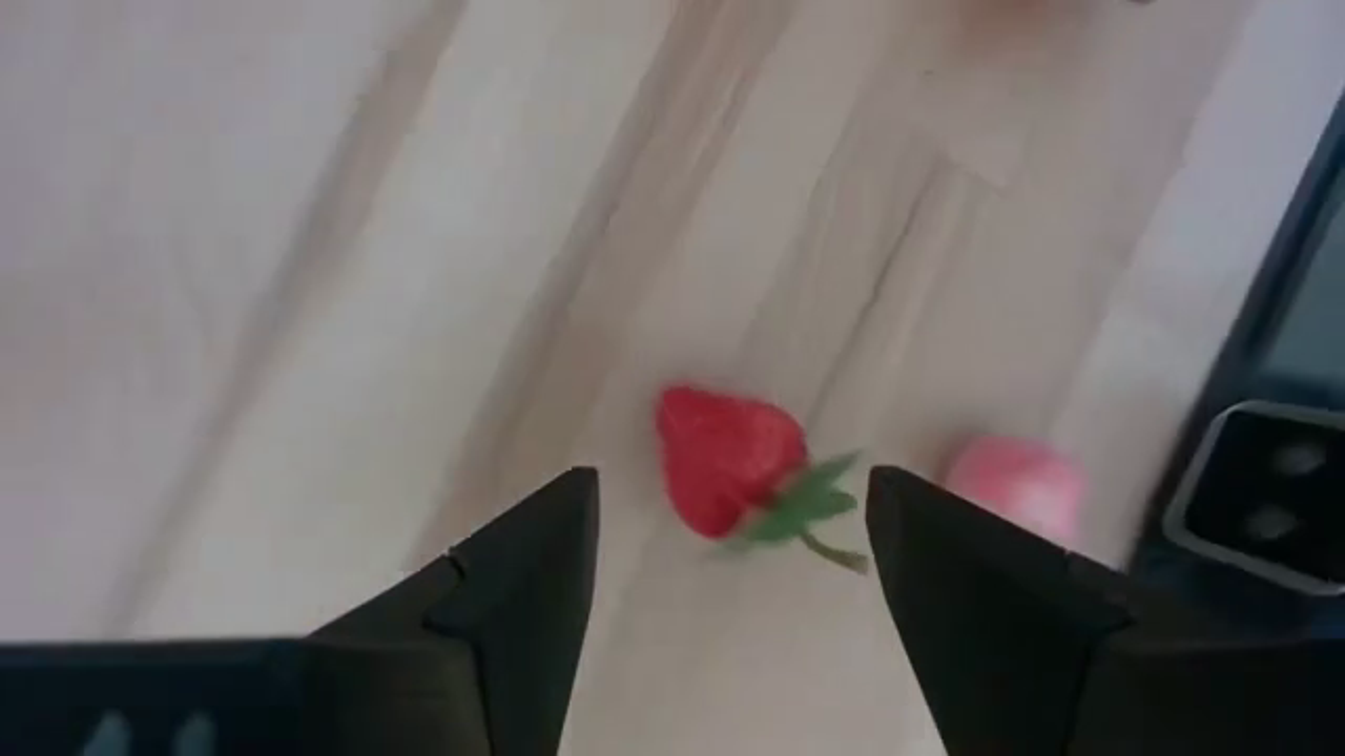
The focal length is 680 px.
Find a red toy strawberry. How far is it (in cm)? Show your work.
Position in the image: (749, 494)
Edges: (749, 542), (778, 409)
Apparent size = √((778 − 749)² + (542 − 409)²) = 136 px
Physical size ≈ 2.8 cm
Depth = focal length × physical size ÷ apparent size = 680 × 2.8 ÷ 136 = 14.0 cm
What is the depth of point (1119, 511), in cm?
19.3
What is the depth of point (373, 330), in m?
0.14
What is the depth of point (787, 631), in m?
0.17
